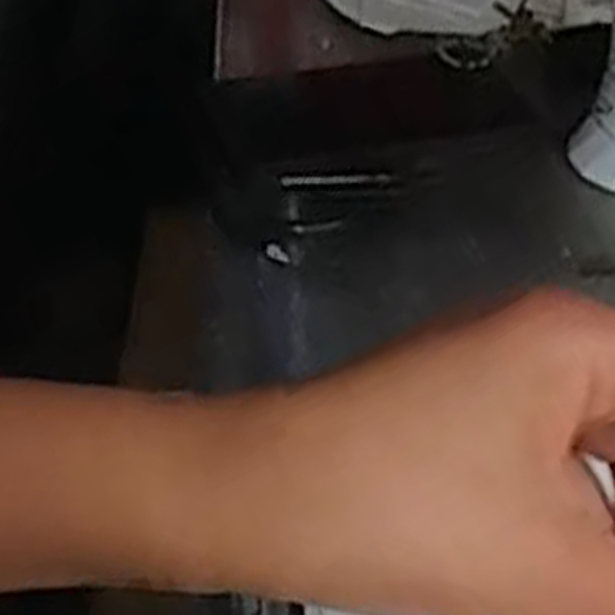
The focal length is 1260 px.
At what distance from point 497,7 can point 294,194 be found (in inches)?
9.09

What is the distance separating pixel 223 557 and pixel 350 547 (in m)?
0.03

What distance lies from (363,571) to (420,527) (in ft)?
0.05

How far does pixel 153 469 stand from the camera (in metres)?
0.24

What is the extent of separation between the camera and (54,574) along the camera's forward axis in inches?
11.09

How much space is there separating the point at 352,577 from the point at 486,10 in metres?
0.59

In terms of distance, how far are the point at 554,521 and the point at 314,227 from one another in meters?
0.39

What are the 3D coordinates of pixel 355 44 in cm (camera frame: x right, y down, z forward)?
(2.7, -15.0, 74.9)

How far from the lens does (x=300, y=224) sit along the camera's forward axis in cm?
62.3

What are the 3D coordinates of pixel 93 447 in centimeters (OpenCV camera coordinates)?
(-4.3, 2.8, 25.0)

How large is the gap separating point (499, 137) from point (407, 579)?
1.438 ft

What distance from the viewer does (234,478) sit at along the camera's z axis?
9.57 inches

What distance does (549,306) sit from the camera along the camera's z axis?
25.8 centimetres

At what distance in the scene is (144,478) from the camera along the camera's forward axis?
0.24 meters

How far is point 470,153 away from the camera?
2.126 ft

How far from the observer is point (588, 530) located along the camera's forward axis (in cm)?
24.7

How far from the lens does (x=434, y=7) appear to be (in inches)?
30.97

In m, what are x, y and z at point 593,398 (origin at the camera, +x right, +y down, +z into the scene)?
(0.058, 0.019, 0.262)
